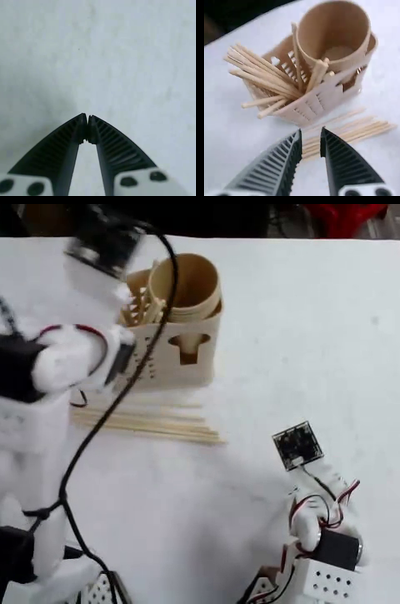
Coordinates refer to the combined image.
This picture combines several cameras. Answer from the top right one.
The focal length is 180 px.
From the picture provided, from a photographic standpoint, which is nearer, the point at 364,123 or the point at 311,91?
the point at 311,91

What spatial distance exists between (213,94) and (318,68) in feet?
1.038

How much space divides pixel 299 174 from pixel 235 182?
270 mm

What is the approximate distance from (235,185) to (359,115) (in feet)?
0.938

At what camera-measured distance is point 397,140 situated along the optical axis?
307 millimetres

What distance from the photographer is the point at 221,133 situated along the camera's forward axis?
0.384 metres

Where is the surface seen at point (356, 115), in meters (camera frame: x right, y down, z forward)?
(0.101, 0.033, 0.333)

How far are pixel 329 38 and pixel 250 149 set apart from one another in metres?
0.253

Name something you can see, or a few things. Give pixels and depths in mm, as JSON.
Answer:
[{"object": "loose chopsticks", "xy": [356, 133], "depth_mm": 325}]

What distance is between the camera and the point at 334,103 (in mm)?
314

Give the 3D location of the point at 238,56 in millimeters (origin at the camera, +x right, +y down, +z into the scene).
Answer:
(-65, -43, 194)

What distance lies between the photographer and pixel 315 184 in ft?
1.050

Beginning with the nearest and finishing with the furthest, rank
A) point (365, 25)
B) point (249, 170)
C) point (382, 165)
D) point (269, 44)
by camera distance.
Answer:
point (249, 170) → point (365, 25) → point (382, 165) → point (269, 44)

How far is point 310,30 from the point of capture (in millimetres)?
215

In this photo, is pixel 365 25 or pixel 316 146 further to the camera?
pixel 316 146

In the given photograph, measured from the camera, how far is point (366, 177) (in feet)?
0.265

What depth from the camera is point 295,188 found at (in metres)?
0.326

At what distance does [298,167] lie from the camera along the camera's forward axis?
335 millimetres
